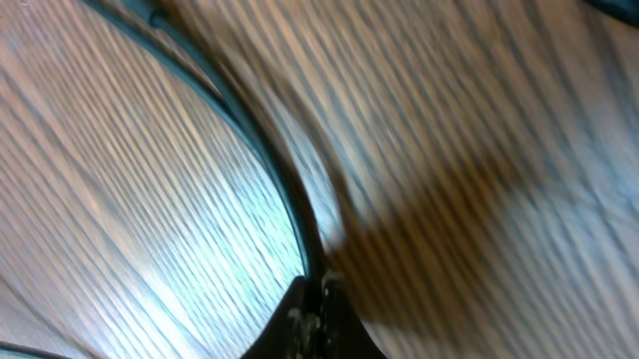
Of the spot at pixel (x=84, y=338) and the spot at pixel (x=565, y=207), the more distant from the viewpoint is the spot at pixel (x=84, y=338).
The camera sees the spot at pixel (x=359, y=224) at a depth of 3.5 in.
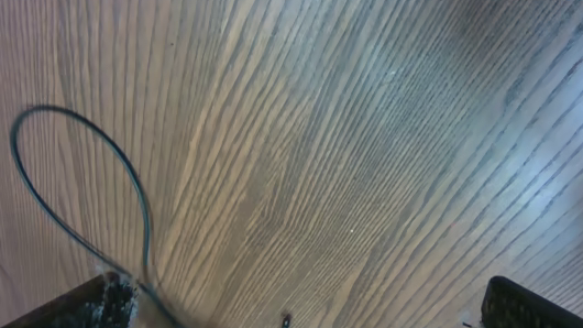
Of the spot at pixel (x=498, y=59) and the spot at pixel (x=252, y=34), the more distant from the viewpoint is the spot at pixel (x=252, y=34).
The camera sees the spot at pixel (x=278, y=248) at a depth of 12.2 in.
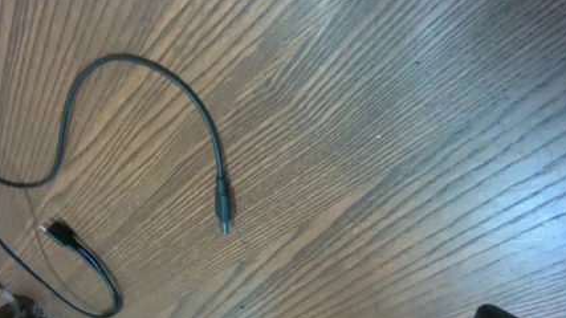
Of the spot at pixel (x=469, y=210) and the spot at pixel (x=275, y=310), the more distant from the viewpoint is the spot at pixel (x=275, y=310).
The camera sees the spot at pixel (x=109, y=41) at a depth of 11.5 in.
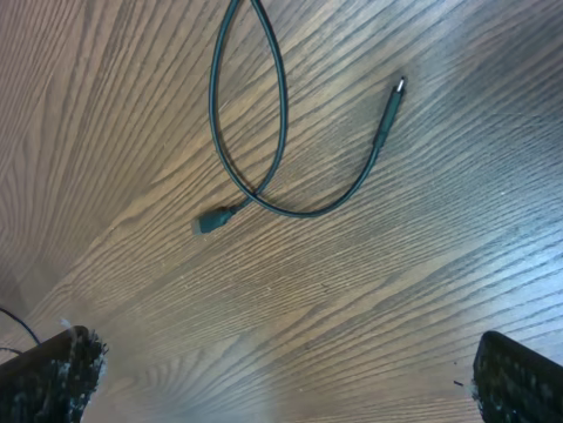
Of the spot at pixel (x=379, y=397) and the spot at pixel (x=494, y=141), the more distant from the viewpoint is the spot at pixel (x=379, y=397).
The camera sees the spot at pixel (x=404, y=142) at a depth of 8.7 in.
